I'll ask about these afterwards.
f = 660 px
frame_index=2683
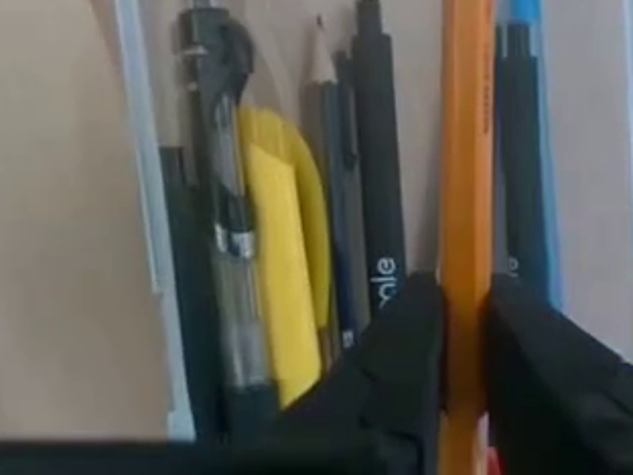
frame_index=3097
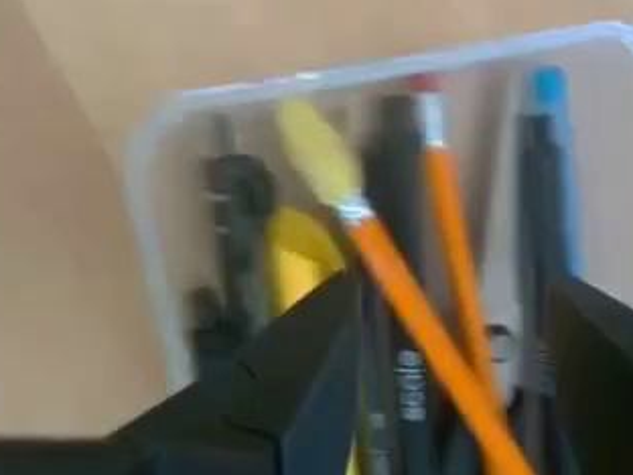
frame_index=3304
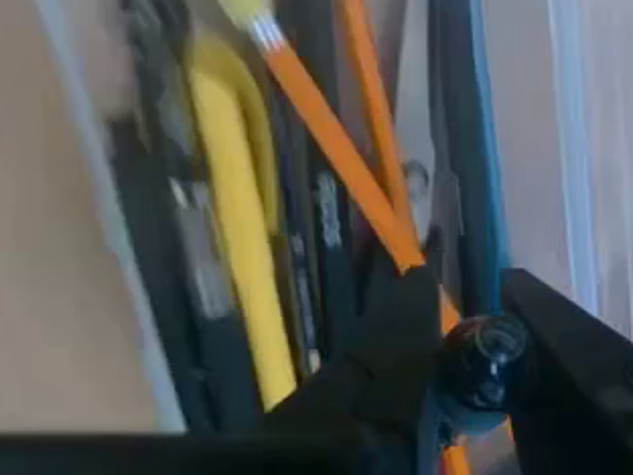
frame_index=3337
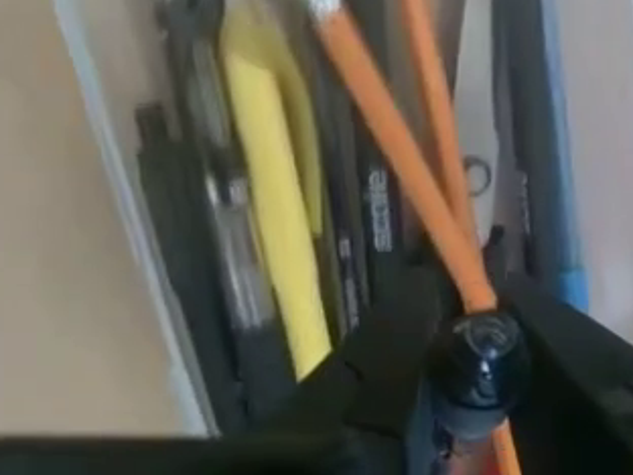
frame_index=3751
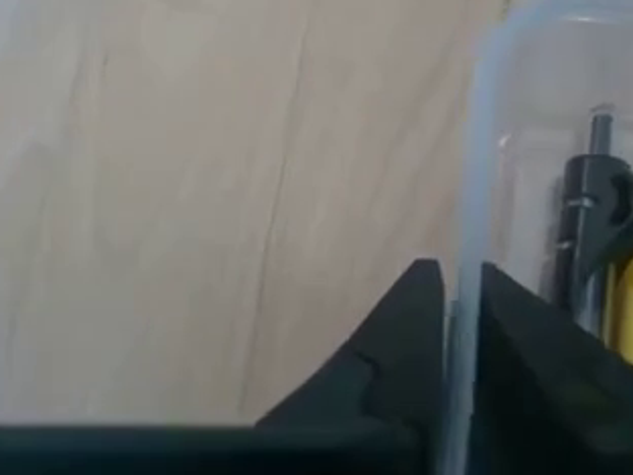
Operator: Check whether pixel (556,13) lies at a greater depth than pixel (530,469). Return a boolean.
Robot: true
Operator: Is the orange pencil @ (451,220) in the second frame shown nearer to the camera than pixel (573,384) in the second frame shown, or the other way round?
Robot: Pixel (573,384) in the second frame shown sits closer.
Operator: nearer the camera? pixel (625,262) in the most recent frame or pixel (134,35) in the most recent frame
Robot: Pixel (625,262) in the most recent frame is closer.
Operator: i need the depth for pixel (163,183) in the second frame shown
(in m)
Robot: It's about 0.149 m away.
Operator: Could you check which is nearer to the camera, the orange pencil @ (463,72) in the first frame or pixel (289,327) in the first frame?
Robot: Looks like the orange pencil @ (463,72) in the first frame.
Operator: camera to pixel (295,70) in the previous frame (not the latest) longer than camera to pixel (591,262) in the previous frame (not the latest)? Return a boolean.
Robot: false
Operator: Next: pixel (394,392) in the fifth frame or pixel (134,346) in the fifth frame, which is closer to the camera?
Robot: Pixel (394,392) in the fifth frame is closest.
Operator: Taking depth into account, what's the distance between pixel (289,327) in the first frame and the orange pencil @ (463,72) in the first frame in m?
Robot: roughly 0.084 m
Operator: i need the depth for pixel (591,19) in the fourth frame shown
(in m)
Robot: Roughly 0.168 m.
